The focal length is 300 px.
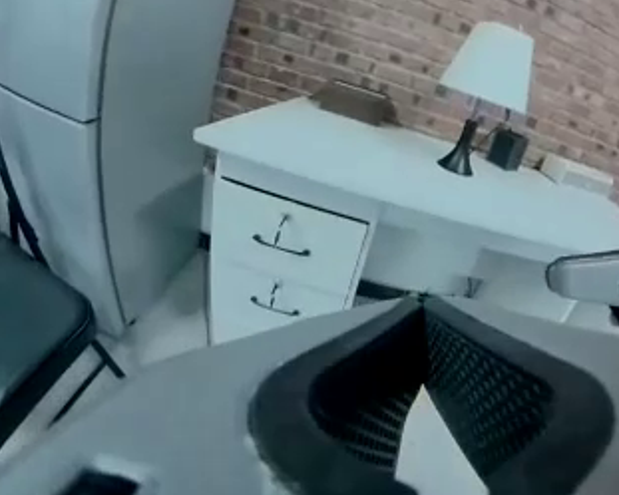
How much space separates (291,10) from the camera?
0.84 metres

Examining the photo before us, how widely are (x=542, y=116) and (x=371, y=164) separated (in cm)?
78.8

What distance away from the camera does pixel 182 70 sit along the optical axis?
78.4 cm

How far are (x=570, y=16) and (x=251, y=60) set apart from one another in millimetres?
1186

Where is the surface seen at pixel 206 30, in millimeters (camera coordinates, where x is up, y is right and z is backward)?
(604, -355, -775)

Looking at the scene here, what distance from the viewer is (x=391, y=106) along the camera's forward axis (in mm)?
926

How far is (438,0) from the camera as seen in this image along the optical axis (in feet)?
2.24

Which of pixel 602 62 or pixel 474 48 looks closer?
pixel 474 48

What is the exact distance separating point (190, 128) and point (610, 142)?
5.266 feet

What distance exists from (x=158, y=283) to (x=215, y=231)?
2.036 ft

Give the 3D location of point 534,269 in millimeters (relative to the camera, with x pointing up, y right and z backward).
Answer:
(-109, 666, -771)

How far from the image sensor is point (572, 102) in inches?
28.37

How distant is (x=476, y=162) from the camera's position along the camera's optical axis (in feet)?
2.53

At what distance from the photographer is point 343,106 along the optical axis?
0.86 meters

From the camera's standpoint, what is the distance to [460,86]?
0.49 metres

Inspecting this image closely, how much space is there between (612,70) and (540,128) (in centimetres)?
40.0

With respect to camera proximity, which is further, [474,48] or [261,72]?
[261,72]

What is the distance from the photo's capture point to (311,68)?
0.93 metres

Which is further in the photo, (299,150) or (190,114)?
(190,114)

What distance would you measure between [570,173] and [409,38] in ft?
2.44

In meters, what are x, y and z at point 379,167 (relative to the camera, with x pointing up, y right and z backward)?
(0.154, 0.133, -0.572)
